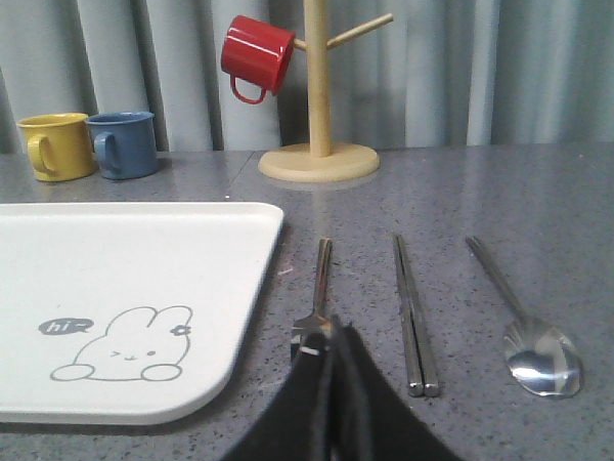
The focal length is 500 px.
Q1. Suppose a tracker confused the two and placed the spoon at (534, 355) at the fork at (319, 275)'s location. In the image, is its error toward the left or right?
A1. left

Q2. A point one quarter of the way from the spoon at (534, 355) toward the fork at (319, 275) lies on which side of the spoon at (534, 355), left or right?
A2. left

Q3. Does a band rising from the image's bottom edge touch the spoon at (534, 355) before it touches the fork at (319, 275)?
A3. yes

